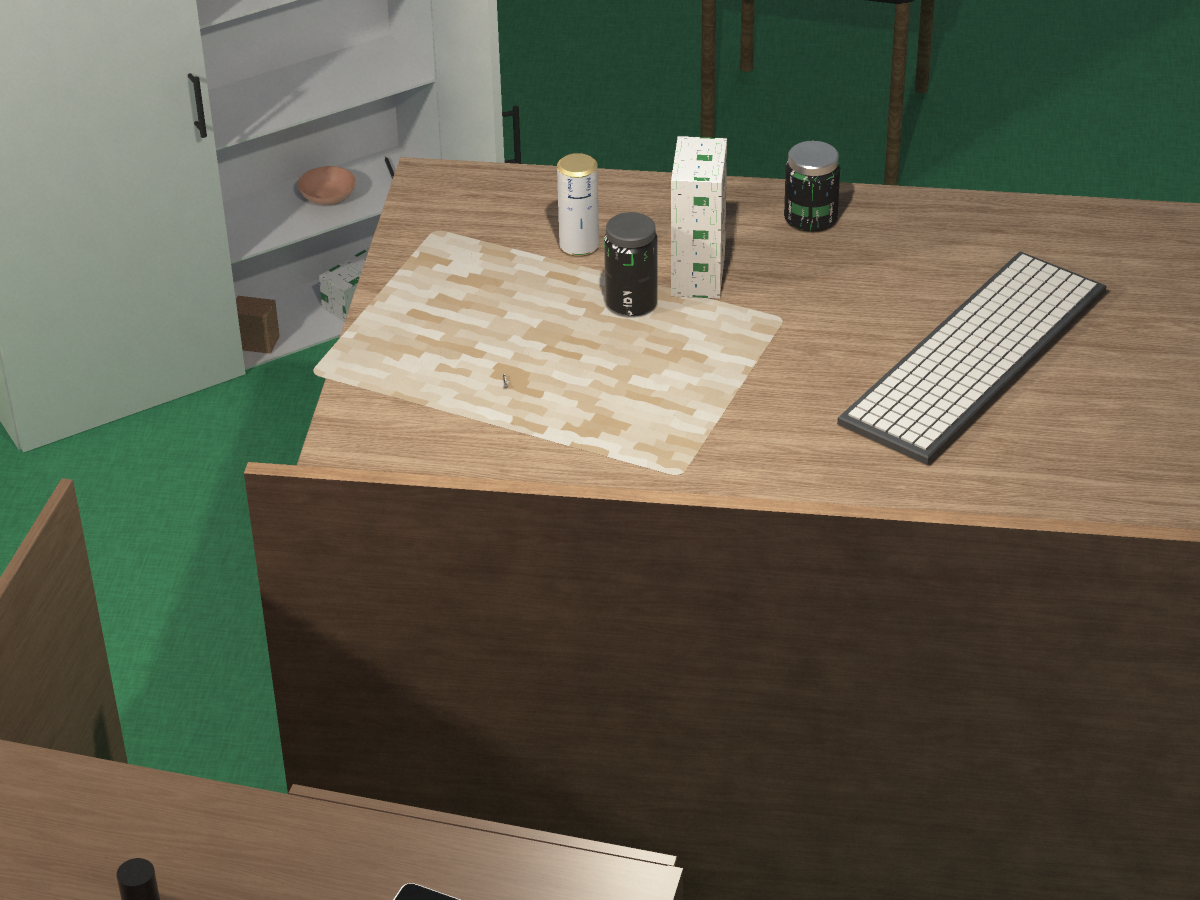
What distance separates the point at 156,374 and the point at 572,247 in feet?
4.805

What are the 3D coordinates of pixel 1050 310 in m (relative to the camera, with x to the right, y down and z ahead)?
(0.578, -0.179, 3.325)

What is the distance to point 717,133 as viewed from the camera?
5.400m

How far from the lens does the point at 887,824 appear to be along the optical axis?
3.162 metres

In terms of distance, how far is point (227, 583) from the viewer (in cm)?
436.6

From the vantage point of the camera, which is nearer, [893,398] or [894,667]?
[894,667]

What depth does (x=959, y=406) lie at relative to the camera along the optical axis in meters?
3.182

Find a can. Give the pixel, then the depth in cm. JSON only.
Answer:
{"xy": [578, 204], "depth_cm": 340.4}

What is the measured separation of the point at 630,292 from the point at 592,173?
0.175 metres

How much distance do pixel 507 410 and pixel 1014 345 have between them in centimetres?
64.6

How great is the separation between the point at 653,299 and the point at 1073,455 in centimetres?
58.5

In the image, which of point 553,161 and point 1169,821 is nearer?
point 1169,821

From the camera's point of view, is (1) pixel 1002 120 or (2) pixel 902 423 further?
(1) pixel 1002 120

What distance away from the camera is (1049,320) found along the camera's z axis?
3.309 metres

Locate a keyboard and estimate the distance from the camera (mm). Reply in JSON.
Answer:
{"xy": [971, 357], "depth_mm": 3253}

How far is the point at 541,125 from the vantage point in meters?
5.435

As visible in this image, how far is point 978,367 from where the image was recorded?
10.619ft

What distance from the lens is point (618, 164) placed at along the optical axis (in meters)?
5.317

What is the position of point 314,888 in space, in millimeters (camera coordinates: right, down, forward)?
(-273, 420, 2483)
